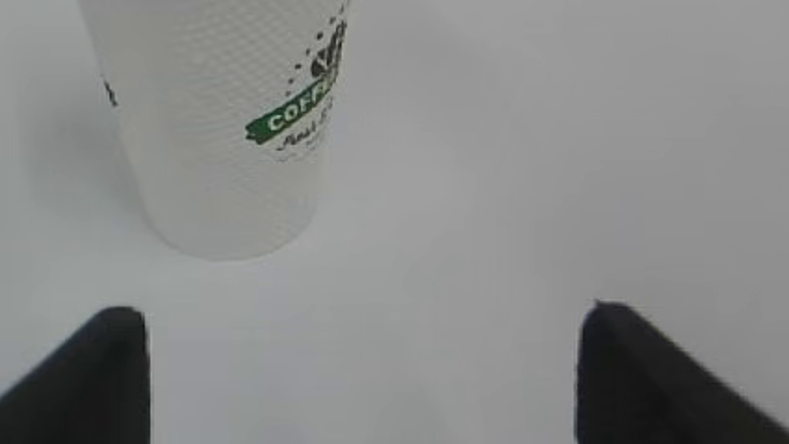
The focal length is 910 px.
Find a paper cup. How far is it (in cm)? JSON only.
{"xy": [218, 34], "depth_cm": 21.9}
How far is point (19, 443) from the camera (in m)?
0.084
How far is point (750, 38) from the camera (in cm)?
39.7
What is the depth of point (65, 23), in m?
0.388
